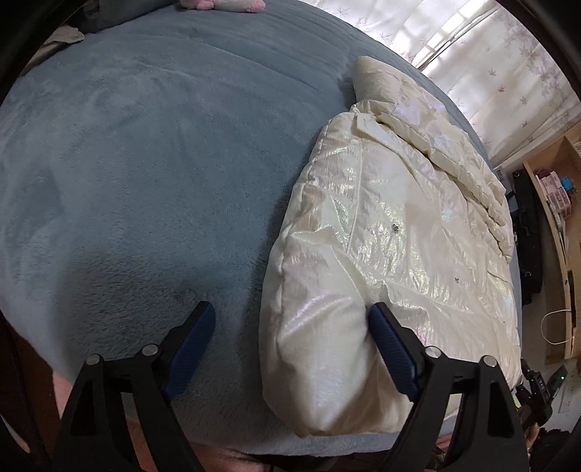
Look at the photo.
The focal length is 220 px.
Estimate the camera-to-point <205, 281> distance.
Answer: approximately 127 mm
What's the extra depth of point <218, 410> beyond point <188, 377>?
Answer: approximately 25 mm
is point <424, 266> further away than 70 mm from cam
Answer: yep
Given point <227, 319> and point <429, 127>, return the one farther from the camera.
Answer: point <429, 127>
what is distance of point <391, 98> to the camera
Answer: approximately 232 mm
